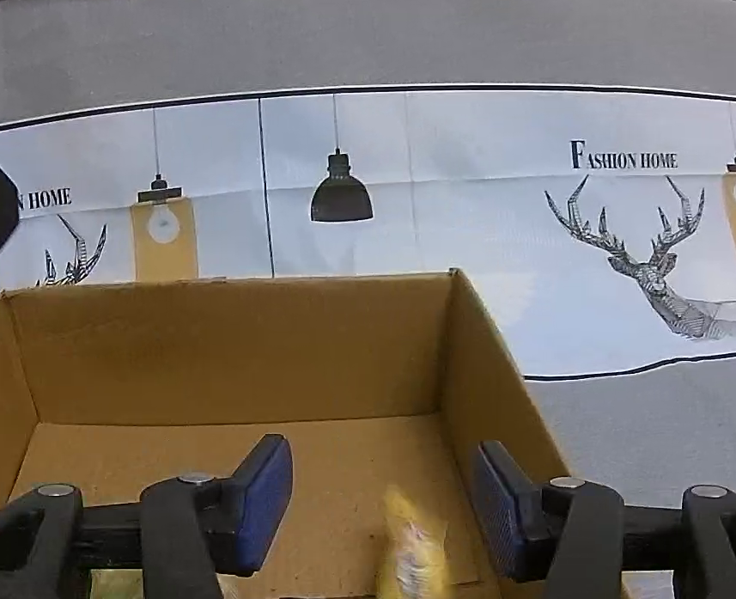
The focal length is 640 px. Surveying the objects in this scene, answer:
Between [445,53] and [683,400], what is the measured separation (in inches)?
14.89

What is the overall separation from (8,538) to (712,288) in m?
0.64

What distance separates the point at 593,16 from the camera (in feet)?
1.94

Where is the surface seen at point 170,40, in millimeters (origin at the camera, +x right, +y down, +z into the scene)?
(-181, -235, 533)

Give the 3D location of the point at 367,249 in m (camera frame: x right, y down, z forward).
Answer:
(-0.001, -0.045, 0.586)

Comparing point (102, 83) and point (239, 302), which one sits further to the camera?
point (102, 83)

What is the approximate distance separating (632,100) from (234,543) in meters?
0.65

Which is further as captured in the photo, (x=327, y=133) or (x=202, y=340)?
(x=327, y=133)

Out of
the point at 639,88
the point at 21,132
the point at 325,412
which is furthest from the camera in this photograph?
the point at 639,88

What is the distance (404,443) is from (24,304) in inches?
9.51

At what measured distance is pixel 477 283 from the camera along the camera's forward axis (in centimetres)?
58.1

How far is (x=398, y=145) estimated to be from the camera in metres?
0.59

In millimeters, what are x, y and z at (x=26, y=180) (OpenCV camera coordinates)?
(-325, -112, 542)

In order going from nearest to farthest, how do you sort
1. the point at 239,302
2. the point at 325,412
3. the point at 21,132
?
the point at 239,302, the point at 325,412, the point at 21,132

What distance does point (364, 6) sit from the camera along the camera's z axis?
556 mm

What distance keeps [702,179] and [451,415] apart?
1.453 ft

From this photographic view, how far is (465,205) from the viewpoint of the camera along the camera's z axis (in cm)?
59.9

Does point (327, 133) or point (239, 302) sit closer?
point (239, 302)

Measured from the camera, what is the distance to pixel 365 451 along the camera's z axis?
375mm

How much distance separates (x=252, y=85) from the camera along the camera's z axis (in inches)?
21.95

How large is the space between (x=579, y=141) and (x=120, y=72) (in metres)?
0.45

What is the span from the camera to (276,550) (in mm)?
311

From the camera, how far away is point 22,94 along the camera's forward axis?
520 mm
